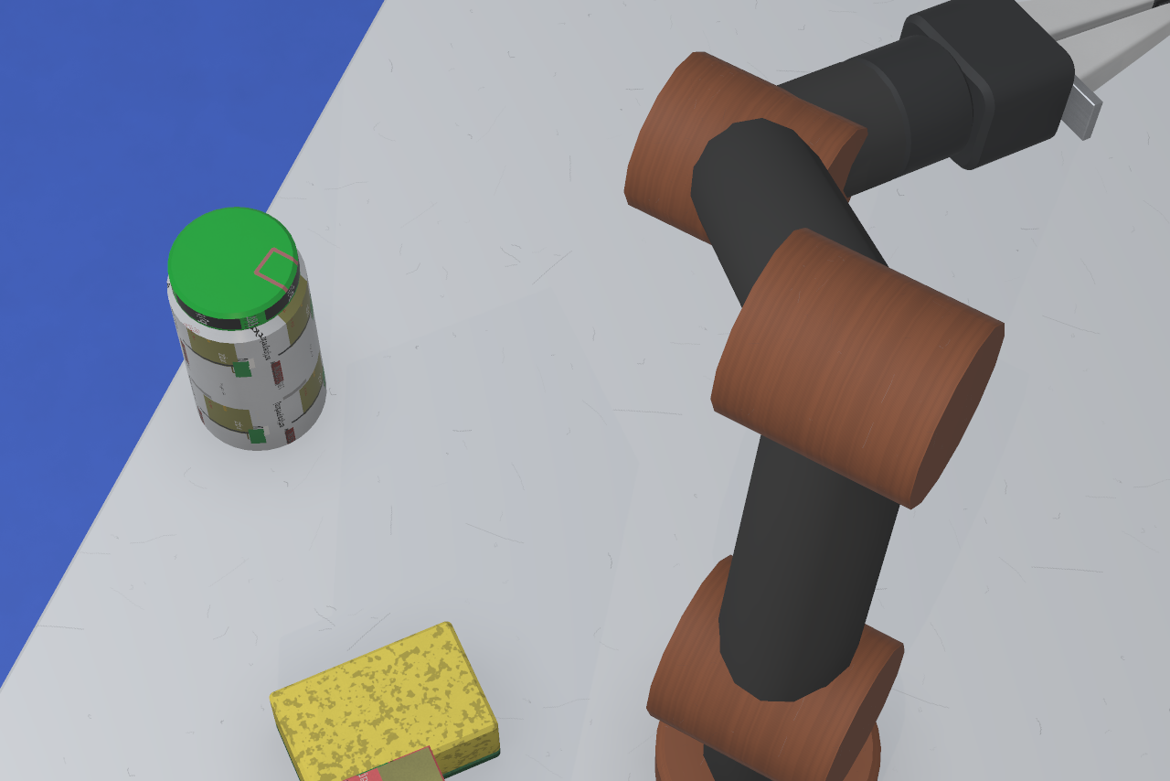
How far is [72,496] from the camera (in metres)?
2.563

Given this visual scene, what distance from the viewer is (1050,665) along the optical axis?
1486 millimetres

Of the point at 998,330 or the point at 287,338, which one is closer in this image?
the point at 998,330

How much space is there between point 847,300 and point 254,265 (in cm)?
37.1

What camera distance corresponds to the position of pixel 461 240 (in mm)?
1601

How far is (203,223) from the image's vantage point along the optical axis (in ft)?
4.753

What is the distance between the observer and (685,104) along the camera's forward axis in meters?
1.411

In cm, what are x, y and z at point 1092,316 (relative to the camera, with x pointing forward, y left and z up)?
(157.6, -25.7, 3.7)

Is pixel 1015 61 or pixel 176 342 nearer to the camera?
pixel 1015 61

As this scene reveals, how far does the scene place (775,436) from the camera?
119.3 centimetres

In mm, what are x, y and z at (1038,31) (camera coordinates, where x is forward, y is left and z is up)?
(1490, -217, 172)

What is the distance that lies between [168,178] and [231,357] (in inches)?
50.42

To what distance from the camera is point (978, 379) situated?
1191 millimetres

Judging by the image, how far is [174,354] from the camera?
2.625m

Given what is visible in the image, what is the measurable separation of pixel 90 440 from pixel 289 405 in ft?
3.649

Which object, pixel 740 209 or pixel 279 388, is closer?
pixel 740 209

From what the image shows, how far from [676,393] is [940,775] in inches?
9.30
